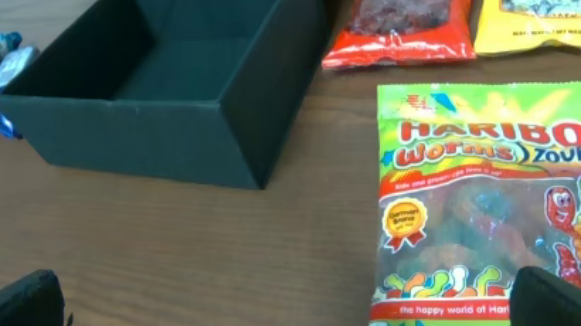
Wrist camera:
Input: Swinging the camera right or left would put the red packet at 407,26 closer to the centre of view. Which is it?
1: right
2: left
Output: 1: right
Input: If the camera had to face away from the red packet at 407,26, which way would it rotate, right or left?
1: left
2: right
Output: 1: left
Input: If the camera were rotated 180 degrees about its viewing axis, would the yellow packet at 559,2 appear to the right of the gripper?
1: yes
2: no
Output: 2: no
